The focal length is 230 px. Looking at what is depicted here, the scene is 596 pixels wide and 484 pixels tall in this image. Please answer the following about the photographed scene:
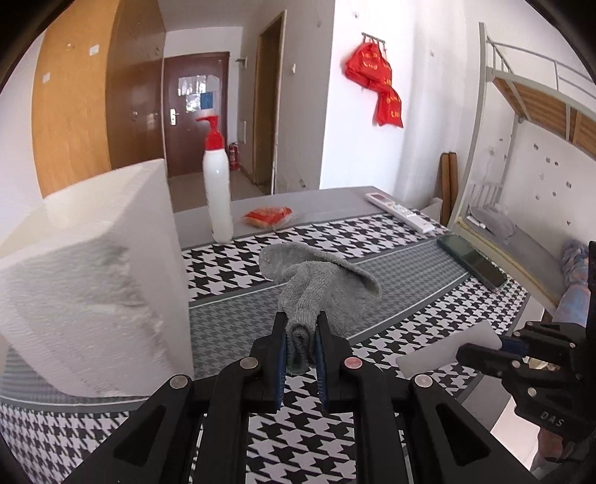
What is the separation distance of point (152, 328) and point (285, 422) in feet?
0.417

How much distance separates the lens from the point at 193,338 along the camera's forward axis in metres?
0.208

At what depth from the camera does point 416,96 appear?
1.370m

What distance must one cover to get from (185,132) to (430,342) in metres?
3.867

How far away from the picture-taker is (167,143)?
2.961 meters

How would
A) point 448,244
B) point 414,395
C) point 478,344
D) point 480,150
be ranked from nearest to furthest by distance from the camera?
point 414,395
point 478,344
point 448,244
point 480,150

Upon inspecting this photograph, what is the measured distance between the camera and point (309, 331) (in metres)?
0.108

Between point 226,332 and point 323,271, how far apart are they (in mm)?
140

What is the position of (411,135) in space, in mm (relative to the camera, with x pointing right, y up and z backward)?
(906, 875, -1557)

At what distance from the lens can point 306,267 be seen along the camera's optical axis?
0.148 metres

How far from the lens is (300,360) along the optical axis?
0.107 meters

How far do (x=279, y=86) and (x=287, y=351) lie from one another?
2158 millimetres

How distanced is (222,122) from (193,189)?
1320 mm

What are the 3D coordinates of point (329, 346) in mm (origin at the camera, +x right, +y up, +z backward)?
(13, -43, -87)

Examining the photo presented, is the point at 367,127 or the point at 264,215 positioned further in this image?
the point at 367,127

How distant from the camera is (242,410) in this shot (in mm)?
54

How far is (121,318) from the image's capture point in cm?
9.5

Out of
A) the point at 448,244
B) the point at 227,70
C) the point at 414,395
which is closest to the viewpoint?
the point at 414,395

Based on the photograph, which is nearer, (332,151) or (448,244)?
(448,244)

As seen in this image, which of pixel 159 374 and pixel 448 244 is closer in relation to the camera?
pixel 159 374

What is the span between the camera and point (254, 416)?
0.481ft

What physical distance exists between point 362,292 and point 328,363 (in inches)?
3.01

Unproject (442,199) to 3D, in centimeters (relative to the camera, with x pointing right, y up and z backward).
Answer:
(147.3, 46.8, -199.9)
